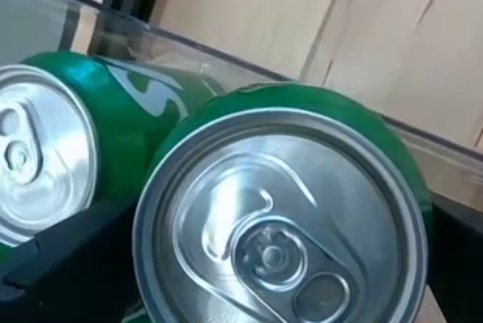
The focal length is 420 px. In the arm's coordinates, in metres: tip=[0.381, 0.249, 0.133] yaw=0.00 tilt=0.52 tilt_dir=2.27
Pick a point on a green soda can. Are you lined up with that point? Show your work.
Green soda can: at (277, 243)
Where the gripper would land: (280, 211)
Gap right in the picture ≈ 0.006 m
Gap up in the picture ≈ -0.003 m
Picture right, in the arm's axes = (cos(yaw), sin(yaw)) = (cos(0.00), sin(0.00)) = (1.000, 0.000)
Picture up, in the arm's axes = (-sin(yaw), cos(yaw)) = (0.000, 1.000)
Move = gap right · picture right + gap up · picture up = 0.006 · (1.000, 0.000) + (-0.003) · (0.000, 1.000) = (0.006, -0.003) m
Goal = tip + move = (0.381, 0.249) + (0.006, -0.003) = (0.387, 0.246) m
Distance to move = √(0.006² + (-0.003)²) = 0.007 m
Lined up (within 0.02 m)? 0.007 < 0.02, so yes
